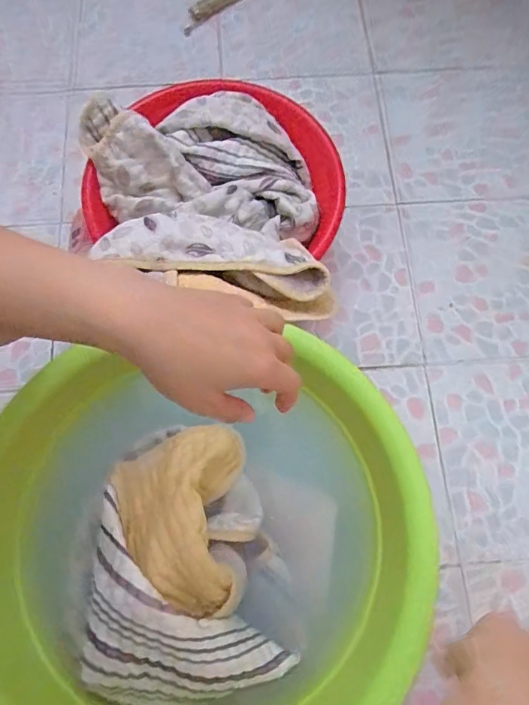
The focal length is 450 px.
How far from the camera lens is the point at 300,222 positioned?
0.628m

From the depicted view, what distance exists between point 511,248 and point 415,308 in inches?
8.78

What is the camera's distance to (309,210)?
64.0 cm

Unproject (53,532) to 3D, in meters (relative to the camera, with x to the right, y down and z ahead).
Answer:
(-0.242, 0.207, 0.510)

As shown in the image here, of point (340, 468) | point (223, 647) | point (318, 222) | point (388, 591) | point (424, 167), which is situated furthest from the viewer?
point (424, 167)

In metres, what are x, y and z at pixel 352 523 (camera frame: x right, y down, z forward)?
(0.105, 0.205, 0.535)

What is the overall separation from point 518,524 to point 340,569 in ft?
1.004

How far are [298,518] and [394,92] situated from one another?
81.1 centimetres

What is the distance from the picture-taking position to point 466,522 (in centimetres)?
65.3

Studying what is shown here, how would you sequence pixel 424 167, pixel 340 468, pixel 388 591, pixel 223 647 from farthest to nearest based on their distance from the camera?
pixel 424 167 > pixel 340 468 > pixel 388 591 > pixel 223 647

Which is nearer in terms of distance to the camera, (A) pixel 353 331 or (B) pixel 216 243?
(B) pixel 216 243

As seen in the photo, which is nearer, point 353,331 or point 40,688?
point 40,688

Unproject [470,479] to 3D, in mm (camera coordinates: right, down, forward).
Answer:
(310, 191, 674)

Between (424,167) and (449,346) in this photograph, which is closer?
(449,346)

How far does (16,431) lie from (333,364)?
371 mm

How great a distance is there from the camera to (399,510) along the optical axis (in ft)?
1.678

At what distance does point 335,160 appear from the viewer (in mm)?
652

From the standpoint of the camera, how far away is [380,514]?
0.521 metres

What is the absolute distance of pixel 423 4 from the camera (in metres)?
0.926

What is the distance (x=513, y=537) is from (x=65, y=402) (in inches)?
24.99

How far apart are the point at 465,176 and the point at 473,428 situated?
0.463 metres

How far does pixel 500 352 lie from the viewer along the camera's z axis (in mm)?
736

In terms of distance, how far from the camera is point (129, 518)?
50.5 cm
